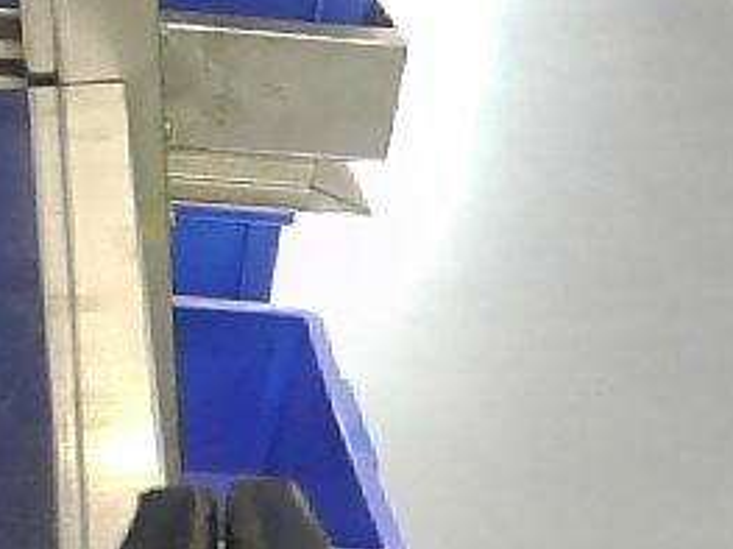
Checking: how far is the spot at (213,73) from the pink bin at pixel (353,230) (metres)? No pink bin in this image.
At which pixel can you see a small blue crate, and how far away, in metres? (282,422), 1.22 m
